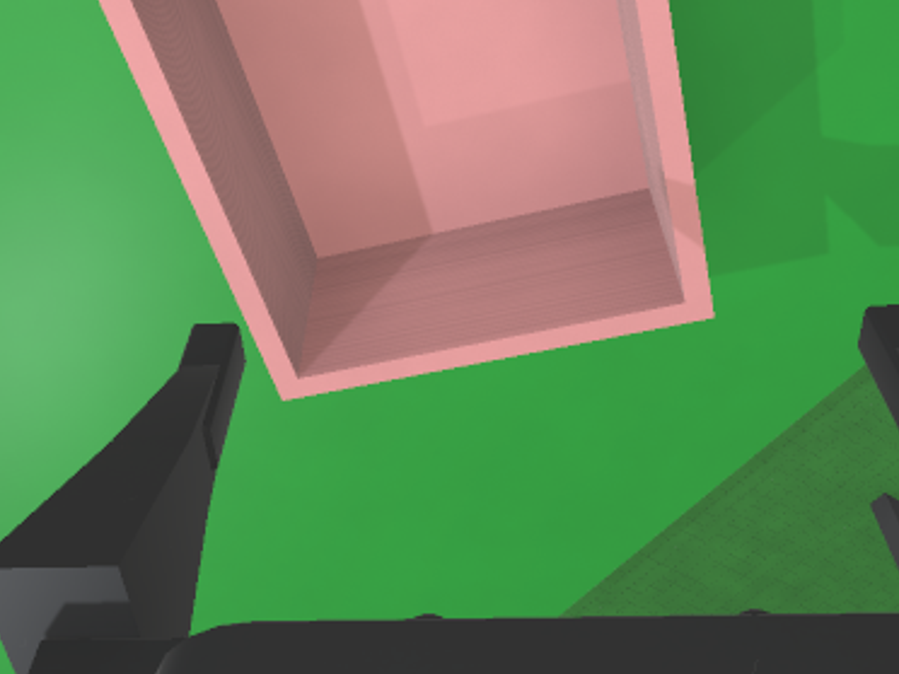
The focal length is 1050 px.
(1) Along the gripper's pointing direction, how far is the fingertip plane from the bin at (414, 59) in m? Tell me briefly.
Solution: 0.164 m ahead.
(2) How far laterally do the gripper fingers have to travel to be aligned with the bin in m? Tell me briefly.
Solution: About 0.028 m to the left.
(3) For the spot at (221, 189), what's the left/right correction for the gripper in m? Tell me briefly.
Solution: 0.078 m to the left or so.
